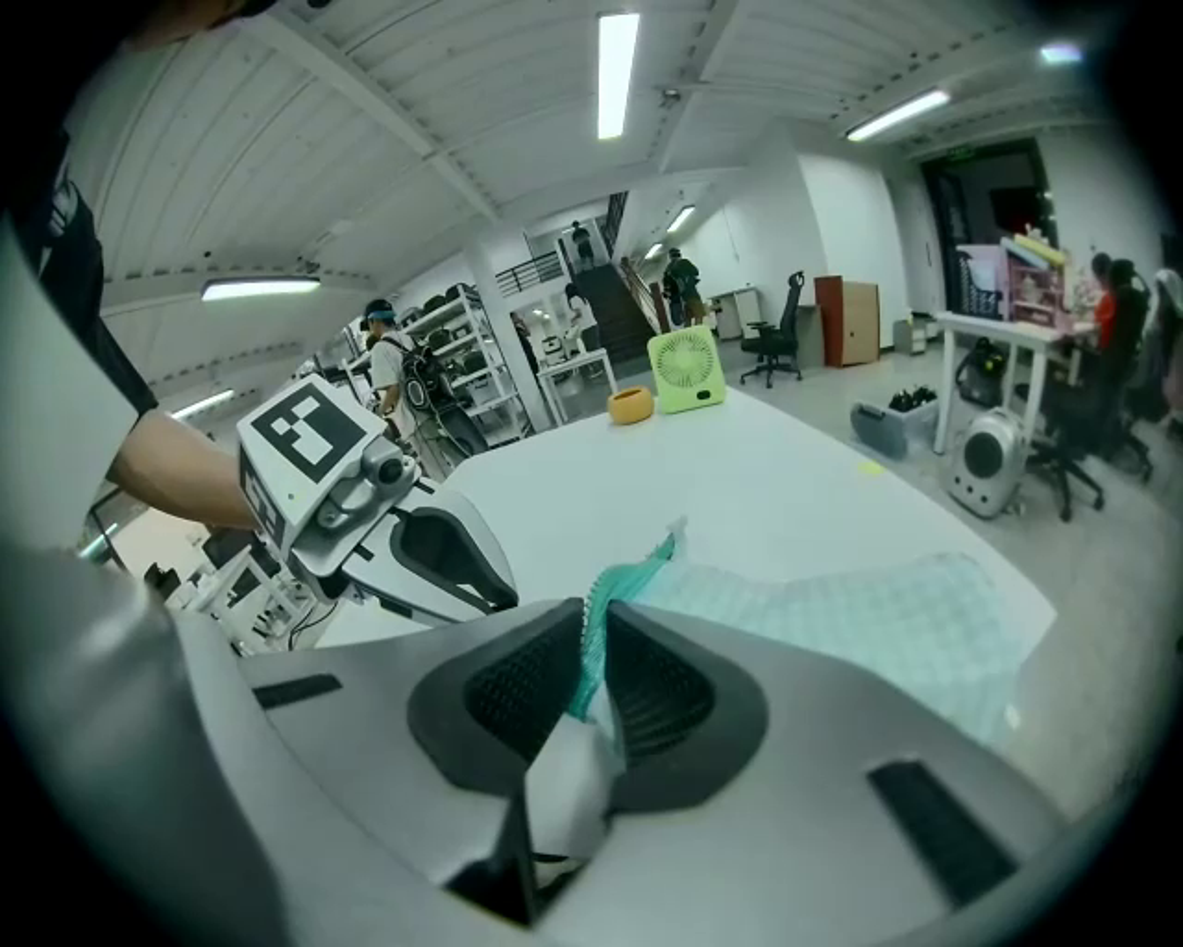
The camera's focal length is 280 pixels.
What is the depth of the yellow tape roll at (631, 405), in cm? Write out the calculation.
True span ≈ 9.4 cm
Edges: (609, 411), (653, 400)
Span in pixels = sqrt((653 - 609)^2 + (411 - 400)^2) = 45 px
Depth = focal length * true span / span in pixels = 280 * 9.4 / 45 = 58.5 cm
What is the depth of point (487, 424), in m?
4.080
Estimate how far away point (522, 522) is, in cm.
36.7
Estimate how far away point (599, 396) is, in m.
3.891
